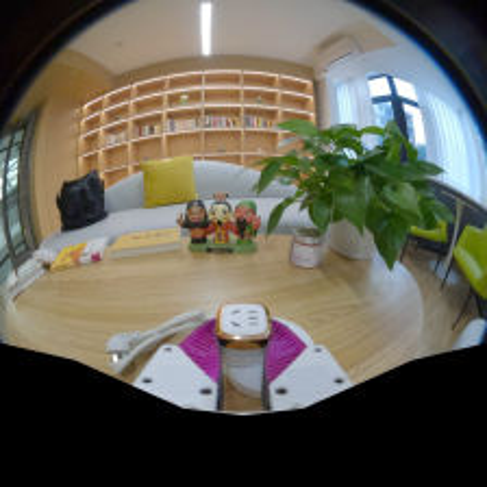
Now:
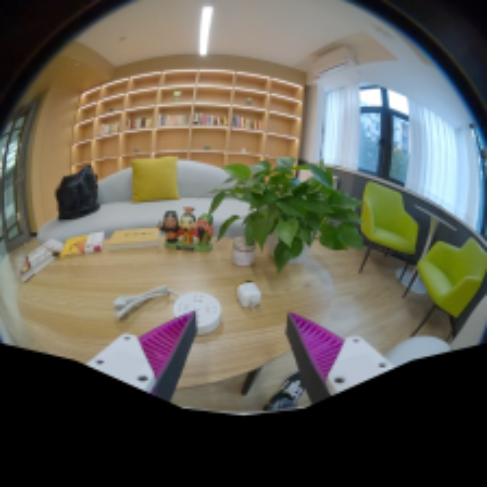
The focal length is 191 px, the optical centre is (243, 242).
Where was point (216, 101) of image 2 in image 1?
[225, 102]
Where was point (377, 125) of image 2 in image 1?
[389, 114]
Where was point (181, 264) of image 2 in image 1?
[218, 271]
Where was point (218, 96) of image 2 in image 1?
[227, 97]
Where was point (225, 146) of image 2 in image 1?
[240, 148]
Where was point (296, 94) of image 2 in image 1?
[306, 90]
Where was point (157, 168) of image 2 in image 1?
[171, 169]
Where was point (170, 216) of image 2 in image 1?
[195, 206]
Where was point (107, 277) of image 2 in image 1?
[105, 296]
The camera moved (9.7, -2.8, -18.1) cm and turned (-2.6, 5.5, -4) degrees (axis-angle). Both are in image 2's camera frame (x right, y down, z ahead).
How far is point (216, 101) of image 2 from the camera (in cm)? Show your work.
Match in image 1: (225, 102)
Lens distortion: too large to triangulate
Depth ~ 232.1 cm
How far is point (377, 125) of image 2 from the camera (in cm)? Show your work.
Match in image 1: (389, 114)
Lens distortion: too large to triangulate
Depth ~ 182.1 cm
